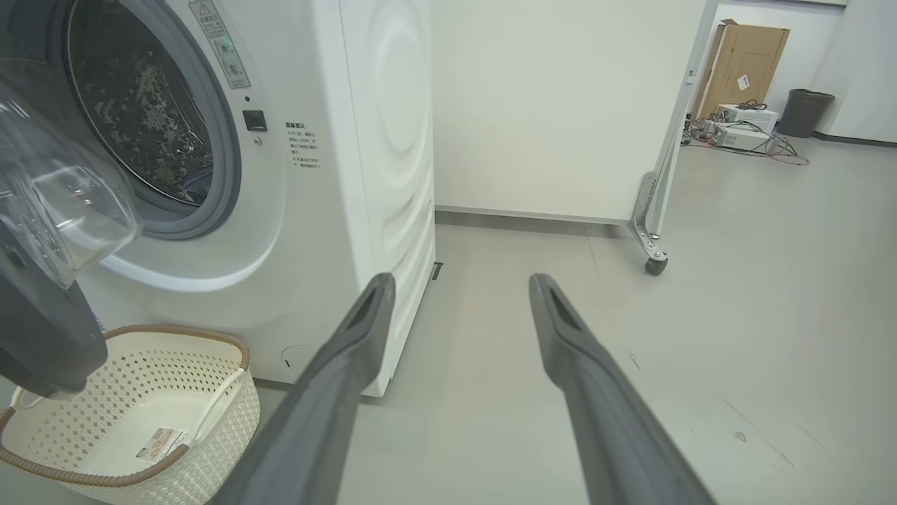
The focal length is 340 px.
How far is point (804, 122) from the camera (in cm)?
246.5
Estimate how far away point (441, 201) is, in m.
1.073
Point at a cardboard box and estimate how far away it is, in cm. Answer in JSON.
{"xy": [748, 46], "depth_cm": 242.3}
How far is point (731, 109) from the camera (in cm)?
244.5
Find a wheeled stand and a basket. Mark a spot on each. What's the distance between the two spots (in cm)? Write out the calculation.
Wheeled stand: at (655, 265), depth ≈ 92.6 cm
Basket: at (141, 442), depth ≈ 53.4 cm
Difference across the image ≈ 111.0 cm
Depth difference = 92.6 − 53.4 = 39.2 cm
Distance = √(difference across the image² + depth difference²) = √(111.0² + 39.2²) = 117.7 cm
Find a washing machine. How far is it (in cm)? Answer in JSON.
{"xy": [250, 106], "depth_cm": 35.5}
